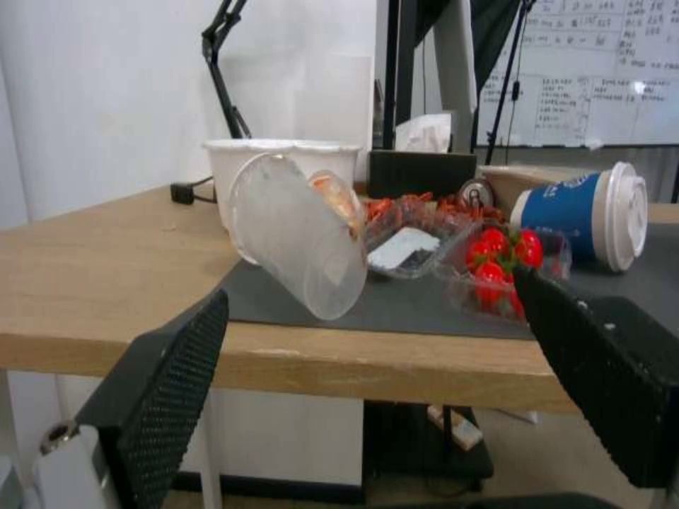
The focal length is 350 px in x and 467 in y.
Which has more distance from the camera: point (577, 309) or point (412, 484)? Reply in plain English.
It would be point (412, 484).
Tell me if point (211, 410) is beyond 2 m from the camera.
No
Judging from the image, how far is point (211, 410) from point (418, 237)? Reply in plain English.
Close to 0.830 m.
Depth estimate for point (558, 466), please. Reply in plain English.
It's 1.178 m away.
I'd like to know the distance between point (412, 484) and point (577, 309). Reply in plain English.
Close to 1.159 m.
